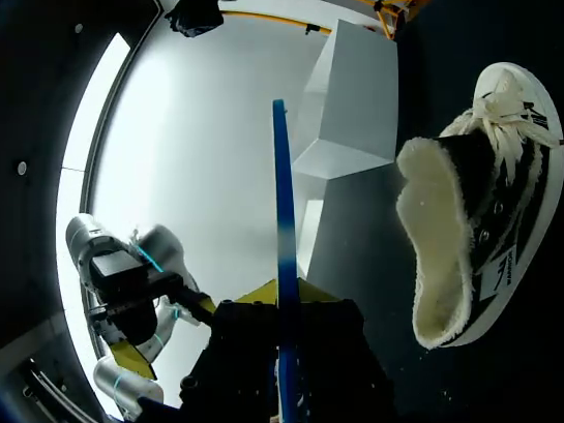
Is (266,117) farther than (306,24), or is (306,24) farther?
(266,117)

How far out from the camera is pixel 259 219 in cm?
157.1

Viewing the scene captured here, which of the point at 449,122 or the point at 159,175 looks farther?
the point at 159,175

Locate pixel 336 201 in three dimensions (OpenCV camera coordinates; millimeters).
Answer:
(150, -28, 589)

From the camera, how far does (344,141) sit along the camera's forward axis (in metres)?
0.321

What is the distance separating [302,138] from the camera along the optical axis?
66.4cm

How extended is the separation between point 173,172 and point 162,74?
921mm

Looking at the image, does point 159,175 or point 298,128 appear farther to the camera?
point 159,175

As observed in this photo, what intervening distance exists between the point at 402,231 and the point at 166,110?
6.027ft

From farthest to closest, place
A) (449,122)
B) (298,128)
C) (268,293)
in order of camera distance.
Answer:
(298,128) → (449,122) → (268,293)

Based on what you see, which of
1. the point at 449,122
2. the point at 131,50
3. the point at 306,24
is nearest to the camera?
the point at 449,122

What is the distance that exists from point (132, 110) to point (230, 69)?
3.063ft

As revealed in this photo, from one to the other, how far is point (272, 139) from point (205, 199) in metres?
0.660

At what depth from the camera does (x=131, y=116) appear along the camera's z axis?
4.744 ft

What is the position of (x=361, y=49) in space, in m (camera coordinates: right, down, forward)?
(0.151, -0.311, 0.313)

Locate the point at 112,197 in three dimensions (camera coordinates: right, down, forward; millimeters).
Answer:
(-1480, -109, 1481)

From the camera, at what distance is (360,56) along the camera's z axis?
0.314 m

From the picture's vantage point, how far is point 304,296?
0.093 meters

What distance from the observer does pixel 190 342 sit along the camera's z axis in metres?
1.516

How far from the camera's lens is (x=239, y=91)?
148.9cm

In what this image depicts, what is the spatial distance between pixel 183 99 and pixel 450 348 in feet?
6.360

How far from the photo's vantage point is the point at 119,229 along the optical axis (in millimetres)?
1502

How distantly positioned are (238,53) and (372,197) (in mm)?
1755
